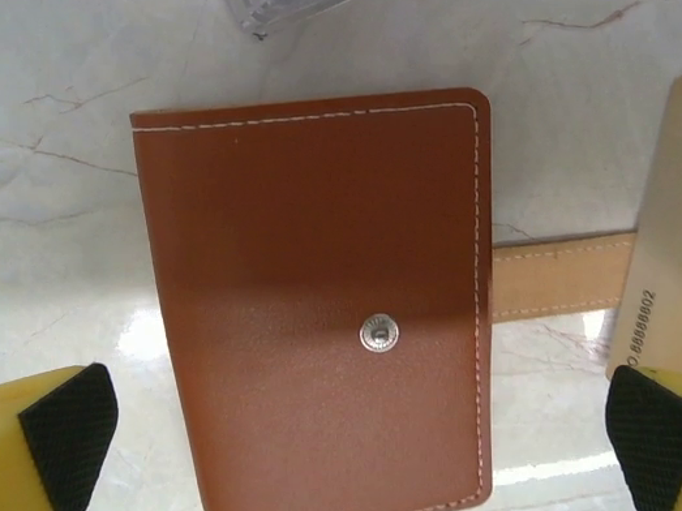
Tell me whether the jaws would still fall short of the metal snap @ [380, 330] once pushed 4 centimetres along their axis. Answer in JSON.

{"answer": false}

